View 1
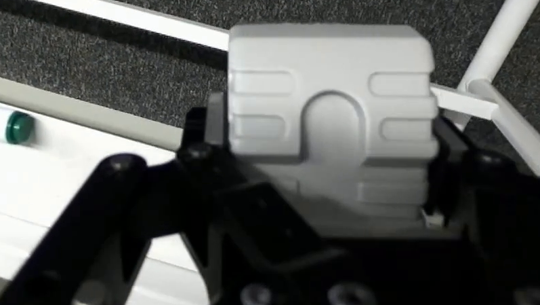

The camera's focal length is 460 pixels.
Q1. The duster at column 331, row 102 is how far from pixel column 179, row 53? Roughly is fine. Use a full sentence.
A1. Pixel column 179, row 53 and the duster at column 331, row 102 are 79 cm apart.

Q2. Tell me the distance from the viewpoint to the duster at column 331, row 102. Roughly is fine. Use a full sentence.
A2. Relative to the camera, the duster at column 331, row 102 sits at a depth of 14 cm.

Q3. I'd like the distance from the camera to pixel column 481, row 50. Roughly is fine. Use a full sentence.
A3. Along the camera's viewing axis, pixel column 481, row 50 is 78 cm out.

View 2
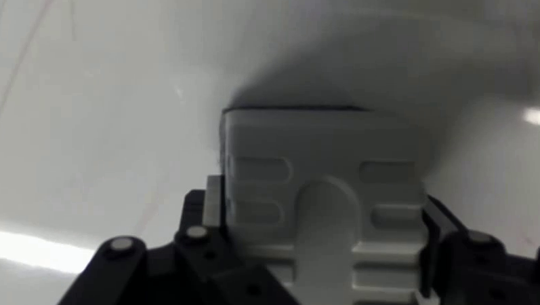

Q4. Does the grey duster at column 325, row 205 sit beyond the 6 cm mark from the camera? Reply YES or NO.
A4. YES

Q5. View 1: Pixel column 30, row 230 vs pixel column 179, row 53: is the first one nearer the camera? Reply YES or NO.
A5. YES

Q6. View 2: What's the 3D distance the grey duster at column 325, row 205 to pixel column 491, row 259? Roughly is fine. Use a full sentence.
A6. A string stretched from the grey duster at column 325, row 205 to pixel column 491, row 259 would measure 4 cm.

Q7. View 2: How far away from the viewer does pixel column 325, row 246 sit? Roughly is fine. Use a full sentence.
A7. Measured from the camera, pixel column 325, row 246 is 13 cm away.

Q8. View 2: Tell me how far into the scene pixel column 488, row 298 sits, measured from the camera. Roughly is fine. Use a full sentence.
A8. The estimated depth of pixel column 488, row 298 from the camera is 9 cm.

